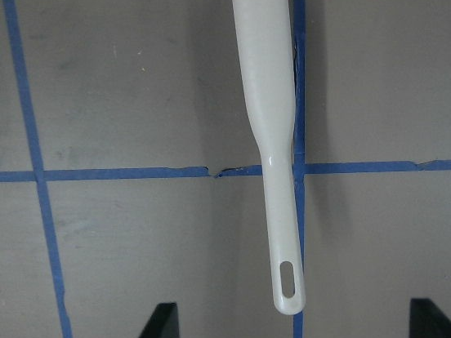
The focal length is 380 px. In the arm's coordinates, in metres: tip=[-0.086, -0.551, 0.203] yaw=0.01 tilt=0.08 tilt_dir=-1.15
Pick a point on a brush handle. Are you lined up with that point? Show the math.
Brush handle: at (260, 3)
Spot straight below the gripper: (274, 217)
Offset right in the picture ≈ -0.006 m
Offset up in the picture ≈ 0.156 m
Picture right, in the arm's axes = (cos(yaw), sin(yaw)) = (cos(0.01), sin(0.01)) = (1.000, 0.010)
Picture up, in the arm's axes = (-sin(yaw), cos(yaw)) = (-0.010, 1.000)
Move = offset right * picture right + offset up * picture up = -0.006 * (1.000, 0.010) + 0.156 * (-0.010, 1.000) = (-0.008, 0.156) m
Goal = tip + move = (-0.086, -0.551) + (-0.008, 0.156) = (-0.094, -0.395) m
Length of the move = sqrt((-0.008)^2 + 0.156^2) = 0.156 m
Lined up (within 0.02 m)? 0.156 >= 0.02, so no
